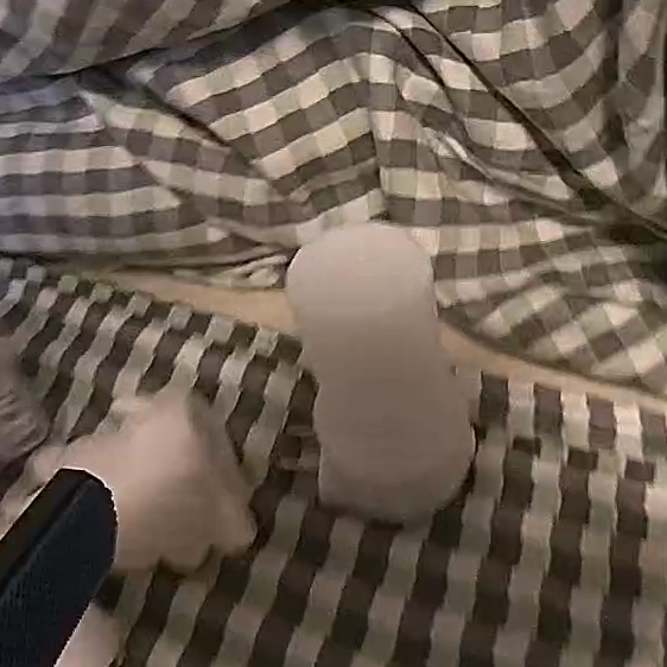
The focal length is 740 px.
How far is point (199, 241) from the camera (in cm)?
27.4
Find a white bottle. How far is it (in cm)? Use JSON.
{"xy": [393, 400], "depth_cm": 17.3}
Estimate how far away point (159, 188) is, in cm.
26.3
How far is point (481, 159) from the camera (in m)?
0.242
